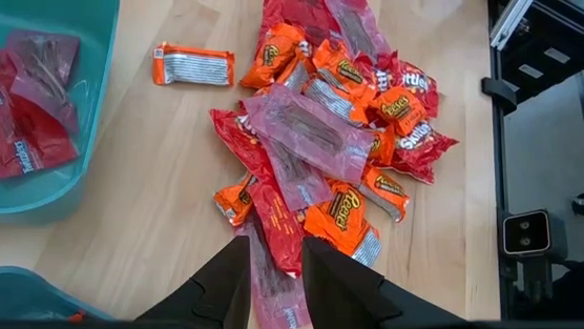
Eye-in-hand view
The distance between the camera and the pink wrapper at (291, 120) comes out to 313 millimeters.
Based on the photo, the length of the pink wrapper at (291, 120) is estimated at 121 millimeters.
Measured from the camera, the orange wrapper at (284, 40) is 336 millimeters away.
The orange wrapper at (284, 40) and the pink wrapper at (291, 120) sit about 88 millimeters from each other.
